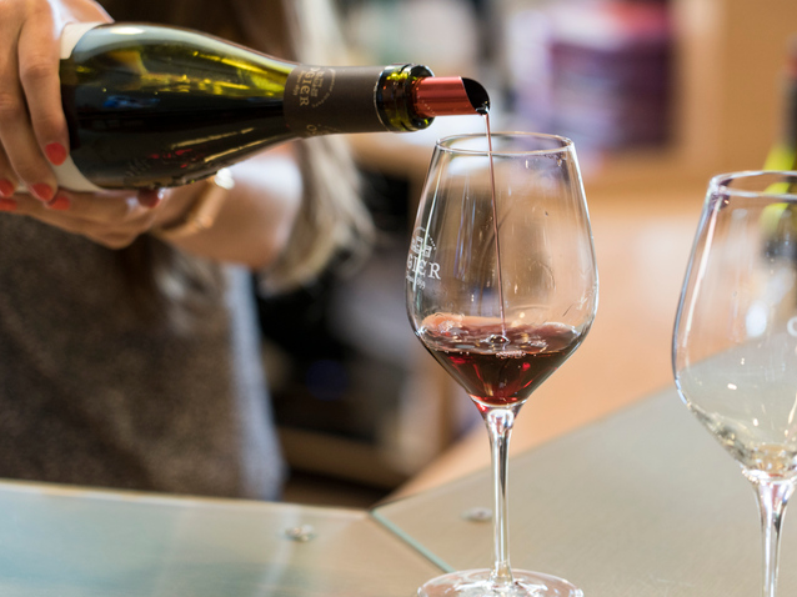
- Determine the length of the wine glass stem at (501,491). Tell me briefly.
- Estimated 3.3 inches.
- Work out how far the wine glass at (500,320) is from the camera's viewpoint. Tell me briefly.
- About 27.8 inches from the camera.
